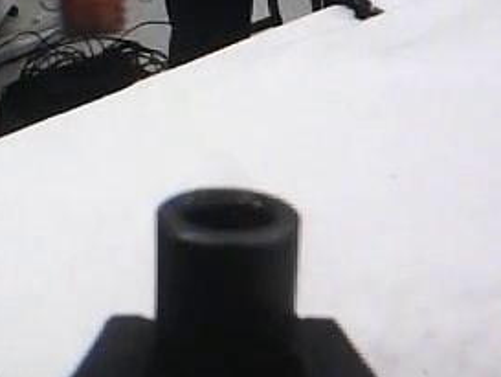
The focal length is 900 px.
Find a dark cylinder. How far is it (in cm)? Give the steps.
Location: (226, 315)
Edges: (157, 339), (289, 342)
Apparent size = sqrt((289 - 157)**2 + (342 - 339)**2) = 132 px
Real size ~ 1.6 cm
Depth = focal length * real size / apparent size = 900 * 1.6 / 132 = 10.9 cm
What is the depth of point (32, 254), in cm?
58.1
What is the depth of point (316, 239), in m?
0.526
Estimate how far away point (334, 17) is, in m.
0.805
